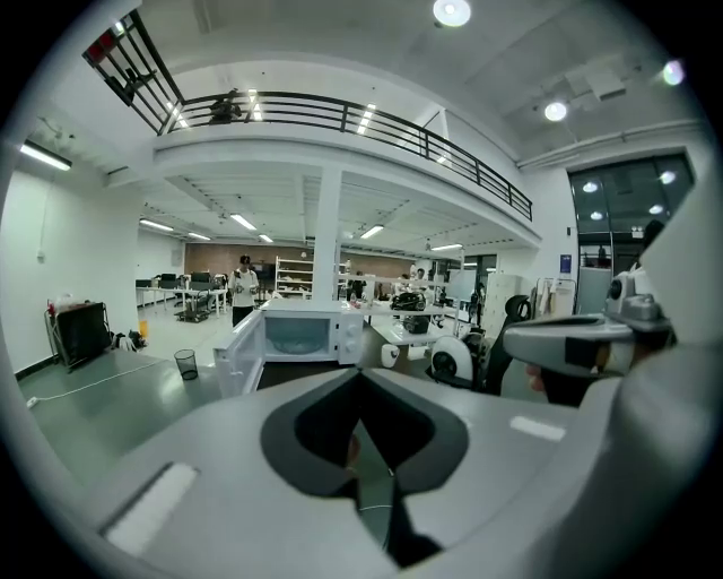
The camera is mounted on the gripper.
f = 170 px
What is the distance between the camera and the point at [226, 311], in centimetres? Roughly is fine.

439 centimetres

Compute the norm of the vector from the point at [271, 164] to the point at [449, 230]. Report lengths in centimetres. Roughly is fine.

410 centimetres

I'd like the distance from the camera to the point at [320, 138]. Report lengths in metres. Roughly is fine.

1.39 metres

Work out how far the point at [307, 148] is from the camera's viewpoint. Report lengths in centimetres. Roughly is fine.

146 centimetres

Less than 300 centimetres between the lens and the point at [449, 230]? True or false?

False

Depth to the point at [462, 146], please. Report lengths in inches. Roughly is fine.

96 inches

